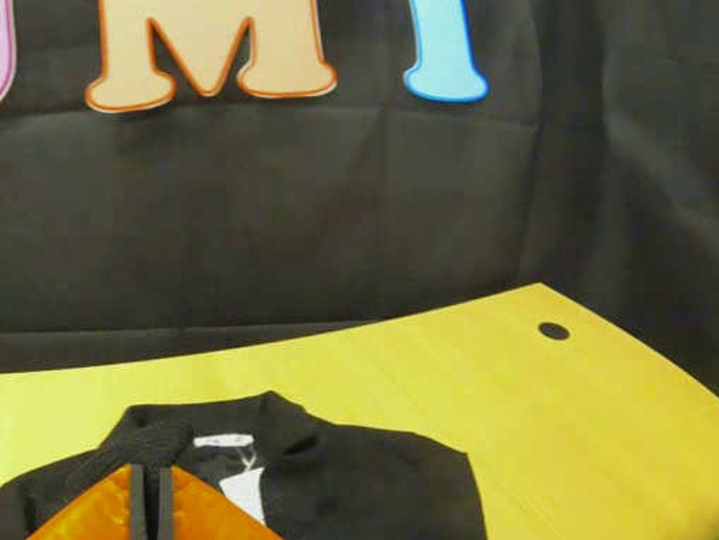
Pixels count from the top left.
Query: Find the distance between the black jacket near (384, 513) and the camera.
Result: 30 cm
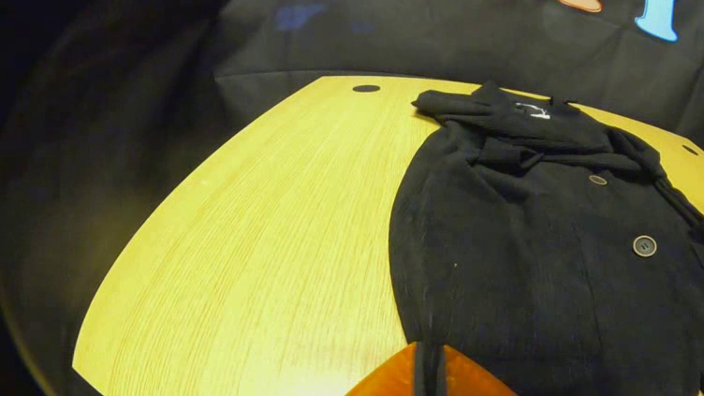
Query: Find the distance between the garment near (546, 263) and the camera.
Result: 16 cm
